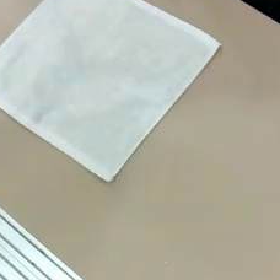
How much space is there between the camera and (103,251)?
68.9cm

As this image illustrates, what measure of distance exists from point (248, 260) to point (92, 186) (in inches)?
11.07

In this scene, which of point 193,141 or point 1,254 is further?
point 1,254

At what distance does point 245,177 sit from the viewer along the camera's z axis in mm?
720

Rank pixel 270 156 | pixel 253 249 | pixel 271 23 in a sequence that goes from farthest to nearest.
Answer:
pixel 271 23 → pixel 270 156 → pixel 253 249

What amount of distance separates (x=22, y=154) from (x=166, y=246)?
295 millimetres

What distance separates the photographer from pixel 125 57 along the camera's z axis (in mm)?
818

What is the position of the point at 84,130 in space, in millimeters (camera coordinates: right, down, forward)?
(-96, -17, 768)

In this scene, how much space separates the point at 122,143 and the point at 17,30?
1.088 ft

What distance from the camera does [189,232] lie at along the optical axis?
0.691 m

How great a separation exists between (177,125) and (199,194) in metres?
0.126

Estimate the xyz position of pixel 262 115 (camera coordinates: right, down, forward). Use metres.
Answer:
(0.213, -0.044, 0.760)

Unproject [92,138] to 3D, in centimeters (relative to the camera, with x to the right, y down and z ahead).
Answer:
(-8.1, -0.4, 76.2)

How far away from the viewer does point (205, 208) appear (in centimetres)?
70.4

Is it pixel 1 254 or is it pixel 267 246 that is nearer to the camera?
pixel 267 246

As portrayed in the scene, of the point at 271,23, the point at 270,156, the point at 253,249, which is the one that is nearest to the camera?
the point at 253,249

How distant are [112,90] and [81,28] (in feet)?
0.505

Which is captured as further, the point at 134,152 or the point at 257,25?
the point at 257,25

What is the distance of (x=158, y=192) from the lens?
0.719 metres

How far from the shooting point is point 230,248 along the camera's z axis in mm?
677

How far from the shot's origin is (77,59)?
82.3cm

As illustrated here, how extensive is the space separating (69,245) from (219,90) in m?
0.372

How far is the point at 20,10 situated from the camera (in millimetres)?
880
